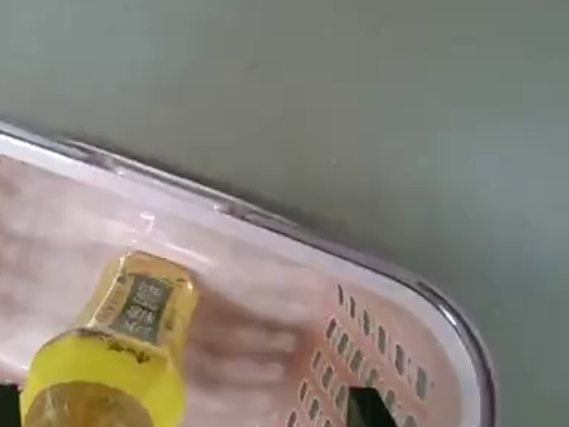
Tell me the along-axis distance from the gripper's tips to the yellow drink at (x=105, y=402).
4.1 cm along the approach axis.

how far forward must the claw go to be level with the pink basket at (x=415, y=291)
Roughly 5.8 cm ahead of the tips.

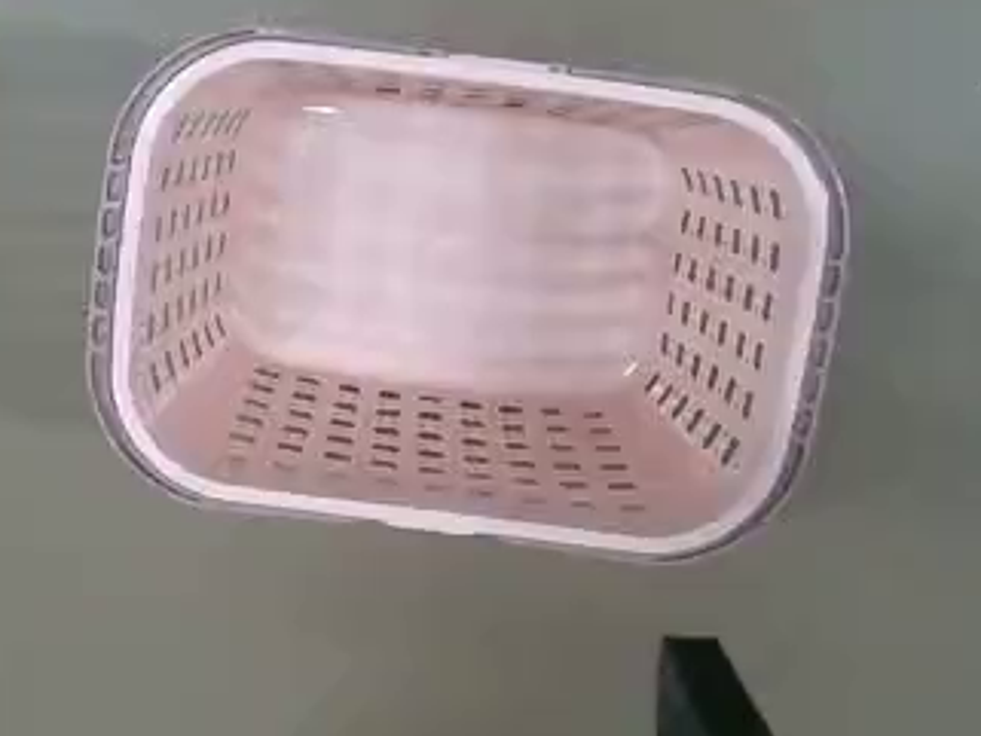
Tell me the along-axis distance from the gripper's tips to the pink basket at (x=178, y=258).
39.1 cm along the approach axis.

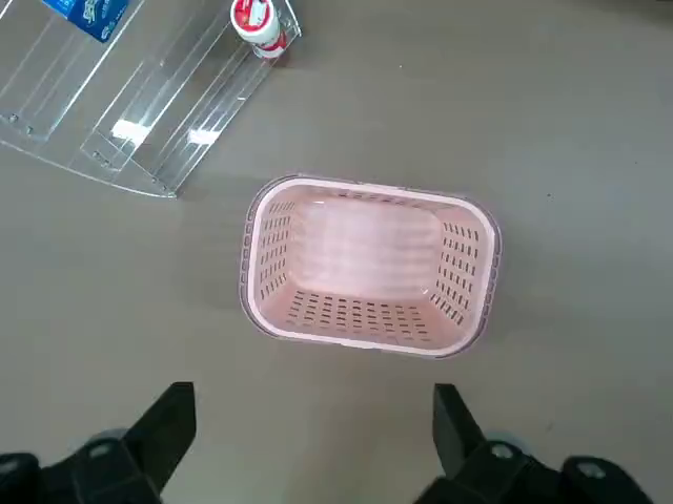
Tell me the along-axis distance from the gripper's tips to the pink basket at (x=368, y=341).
33.8 cm along the approach axis.

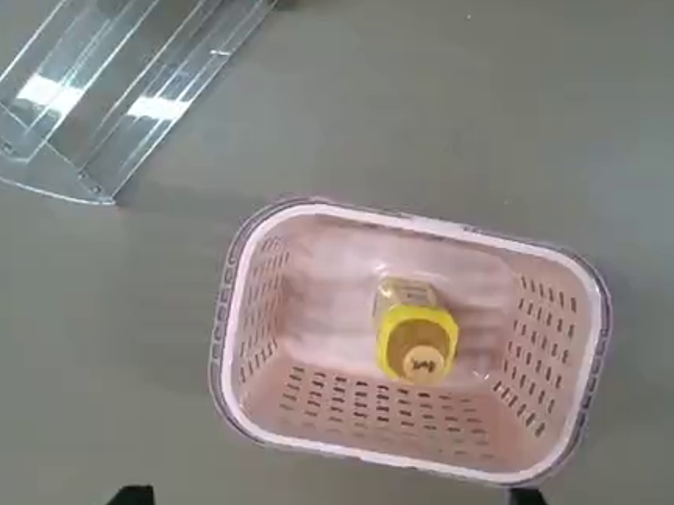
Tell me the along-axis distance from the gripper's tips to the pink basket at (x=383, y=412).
36.9 cm along the approach axis.

